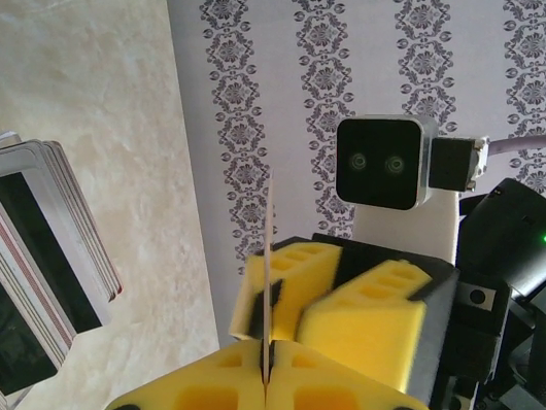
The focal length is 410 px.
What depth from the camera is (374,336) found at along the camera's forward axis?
0.117 metres

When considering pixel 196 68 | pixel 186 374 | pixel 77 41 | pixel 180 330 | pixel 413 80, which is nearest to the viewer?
pixel 186 374

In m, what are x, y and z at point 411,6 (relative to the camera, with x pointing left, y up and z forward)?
(-0.186, 0.266, 0.550)

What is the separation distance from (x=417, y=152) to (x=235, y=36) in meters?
0.482

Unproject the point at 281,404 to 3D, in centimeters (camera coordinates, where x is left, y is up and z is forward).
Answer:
(-0.1, -3.1, 6.3)

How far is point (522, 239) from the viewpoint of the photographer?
0.220 metres

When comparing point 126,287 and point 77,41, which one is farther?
point 126,287

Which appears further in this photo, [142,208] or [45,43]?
[142,208]

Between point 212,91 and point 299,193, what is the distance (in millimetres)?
198

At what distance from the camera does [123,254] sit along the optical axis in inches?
14.62

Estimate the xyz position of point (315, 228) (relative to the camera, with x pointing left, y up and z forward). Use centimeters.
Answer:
(-6.4, -3.5, 60.9)

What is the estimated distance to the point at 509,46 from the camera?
54.0 cm

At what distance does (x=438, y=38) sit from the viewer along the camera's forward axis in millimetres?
551

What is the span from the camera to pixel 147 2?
0.494 metres

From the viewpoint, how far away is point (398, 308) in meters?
0.119

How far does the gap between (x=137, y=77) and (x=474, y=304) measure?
40.2cm

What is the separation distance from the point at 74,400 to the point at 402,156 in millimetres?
276

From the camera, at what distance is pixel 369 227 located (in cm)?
19.8

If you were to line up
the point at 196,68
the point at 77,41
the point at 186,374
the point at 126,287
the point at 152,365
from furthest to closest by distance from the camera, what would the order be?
1. the point at 196,68
2. the point at 152,365
3. the point at 126,287
4. the point at 77,41
5. the point at 186,374

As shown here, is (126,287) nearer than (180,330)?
Yes

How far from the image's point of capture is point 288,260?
0.523ft

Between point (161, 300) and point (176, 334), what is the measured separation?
0.179ft

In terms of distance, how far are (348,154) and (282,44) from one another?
1.432 ft
